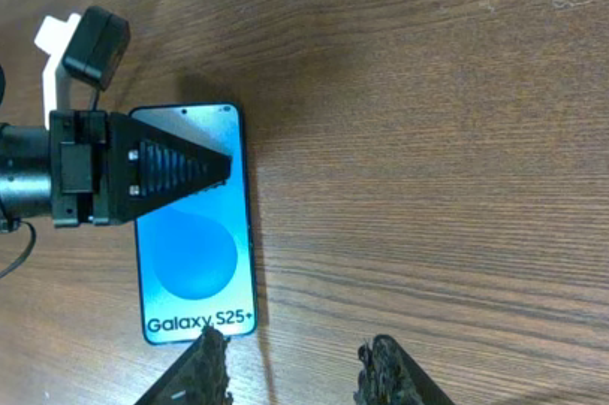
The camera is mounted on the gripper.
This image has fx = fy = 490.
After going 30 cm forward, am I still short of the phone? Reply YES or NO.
NO
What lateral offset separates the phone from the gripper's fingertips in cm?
Left: 7.3 cm
